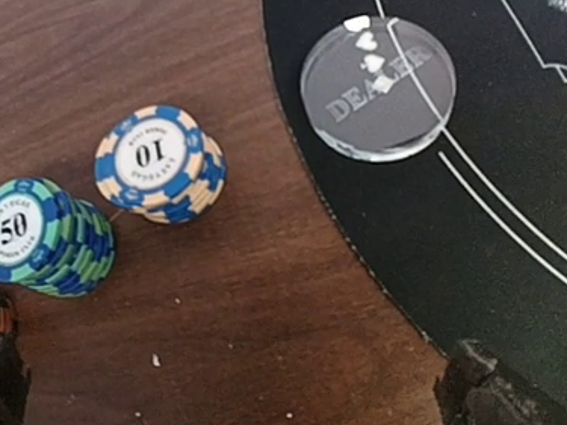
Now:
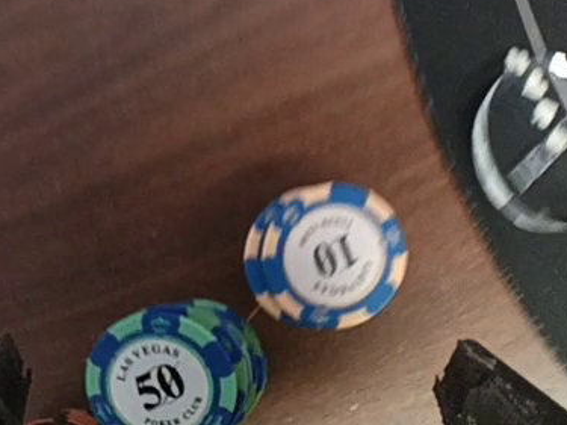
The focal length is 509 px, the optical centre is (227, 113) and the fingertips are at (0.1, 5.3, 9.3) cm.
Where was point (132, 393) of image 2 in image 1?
out of view
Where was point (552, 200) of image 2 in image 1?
[373, 128]
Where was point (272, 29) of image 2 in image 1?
[168, 23]
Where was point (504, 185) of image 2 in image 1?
[321, 116]
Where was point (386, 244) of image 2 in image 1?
[187, 146]
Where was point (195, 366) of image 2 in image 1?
[35, 214]
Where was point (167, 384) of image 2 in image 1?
[17, 227]
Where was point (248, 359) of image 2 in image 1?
[80, 223]
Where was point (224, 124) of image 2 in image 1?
[122, 86]
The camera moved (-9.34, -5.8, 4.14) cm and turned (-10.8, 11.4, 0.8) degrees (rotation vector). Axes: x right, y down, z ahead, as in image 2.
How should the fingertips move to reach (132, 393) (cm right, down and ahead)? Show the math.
Match in image 1: out of view, so can't triangulate
Depth by eye: about 11.6 cm
Right of the camera: about -2.4 cm
Down from the camera: about 7.2 cm
Offset = (right, down, depth) - fingertips = (-2.4, 7.2, 11.6) - (0.1, 5.3, 9.3) = (-2.5, 1.9, 2.3) cm
If I closed now, would that point be between the fingertips? no
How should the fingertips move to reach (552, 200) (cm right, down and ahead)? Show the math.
Match in image 1: (373, 128)
Lens distortion: too large to triangulate
Depth by eye: about 14.5 cm
Right of the camera: about 10.9 cm
Down from the camera: about 2.9 cm
Offset = (right, down, depth) - fingertips = (10.9, 2.9, 14.5) - (0.1, 5.3, 9.3) = (10.8, -2.4, 5.2) cm
If I closed now, would that point be between the fingertips? no
